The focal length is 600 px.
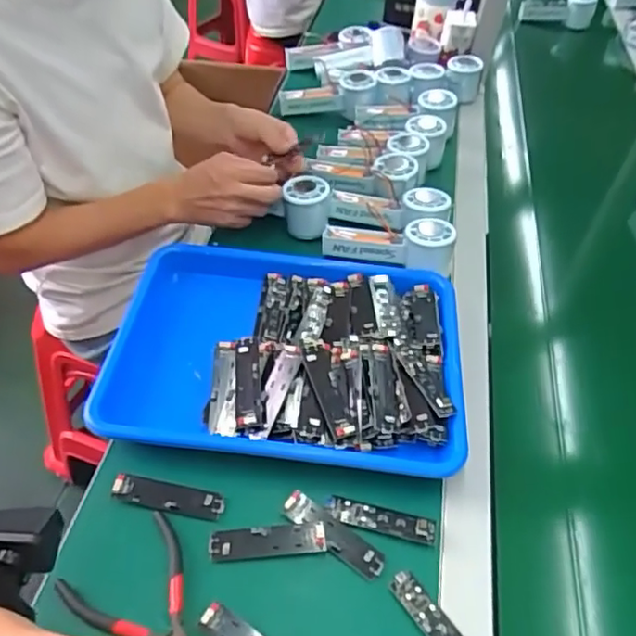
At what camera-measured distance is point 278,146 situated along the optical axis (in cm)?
73.7

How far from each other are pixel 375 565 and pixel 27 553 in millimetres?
265

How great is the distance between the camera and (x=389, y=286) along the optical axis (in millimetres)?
658

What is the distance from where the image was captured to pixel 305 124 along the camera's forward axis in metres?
0.94

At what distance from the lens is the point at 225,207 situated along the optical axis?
689 millimetres

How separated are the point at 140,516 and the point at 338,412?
0.613 feet

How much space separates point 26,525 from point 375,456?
0.28 metres

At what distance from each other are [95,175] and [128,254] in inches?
5.51

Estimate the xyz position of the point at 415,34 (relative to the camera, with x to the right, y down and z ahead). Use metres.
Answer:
(0.176, -0.509, 1.072)

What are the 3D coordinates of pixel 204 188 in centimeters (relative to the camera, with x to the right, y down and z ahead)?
(-13.1, -14.9, 68.9)

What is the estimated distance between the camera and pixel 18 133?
0.61 metres

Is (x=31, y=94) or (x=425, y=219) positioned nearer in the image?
(x=31, y=94)

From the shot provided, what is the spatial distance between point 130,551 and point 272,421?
0.503 ft

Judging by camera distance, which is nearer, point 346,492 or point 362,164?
point 346,492

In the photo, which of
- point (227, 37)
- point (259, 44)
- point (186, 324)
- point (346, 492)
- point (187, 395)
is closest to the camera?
point (346, 492)

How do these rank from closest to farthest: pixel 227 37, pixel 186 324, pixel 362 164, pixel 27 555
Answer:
pixel 27 555, pixel 186 324, pixel 362 164, pixel 227 37

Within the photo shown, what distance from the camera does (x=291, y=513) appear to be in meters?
0.49

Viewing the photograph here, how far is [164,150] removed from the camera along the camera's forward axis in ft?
2.74

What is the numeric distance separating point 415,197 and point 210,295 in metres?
0.27

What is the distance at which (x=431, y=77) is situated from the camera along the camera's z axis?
963mm

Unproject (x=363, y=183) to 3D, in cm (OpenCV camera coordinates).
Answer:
(5.9, -17.4, 77.2)

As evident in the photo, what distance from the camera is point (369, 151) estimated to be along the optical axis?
812mm
